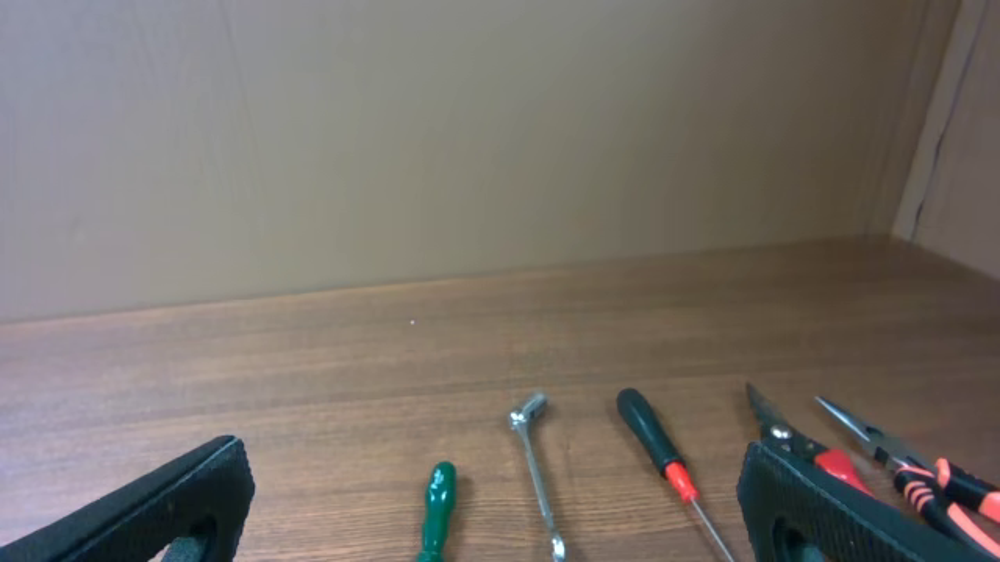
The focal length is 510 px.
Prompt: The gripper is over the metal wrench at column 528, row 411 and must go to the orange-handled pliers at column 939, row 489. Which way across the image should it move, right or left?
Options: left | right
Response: right

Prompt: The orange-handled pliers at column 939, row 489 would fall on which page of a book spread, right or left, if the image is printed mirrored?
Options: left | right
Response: left

